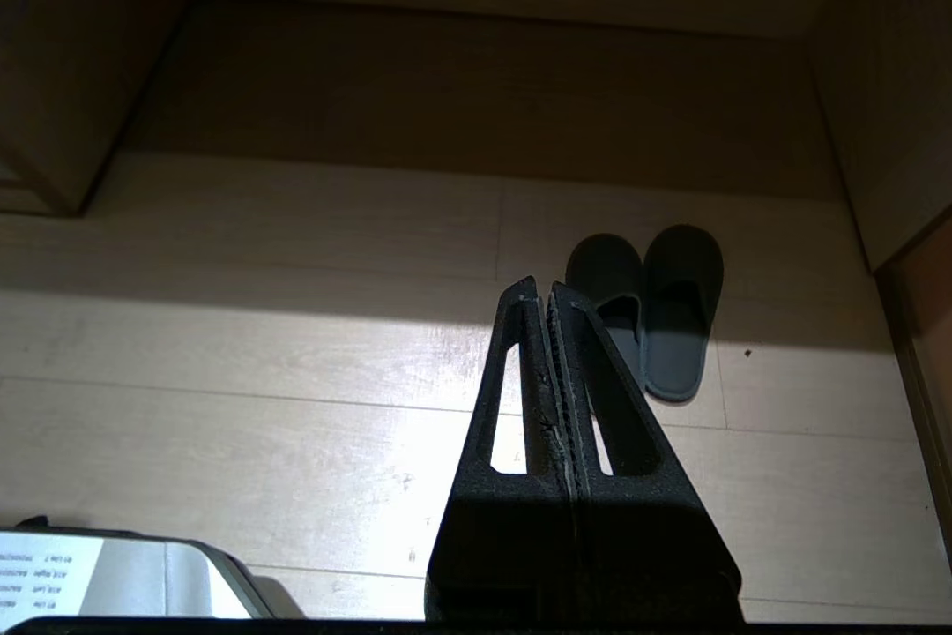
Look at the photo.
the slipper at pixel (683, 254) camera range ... 31 in
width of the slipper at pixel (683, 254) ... 4 in
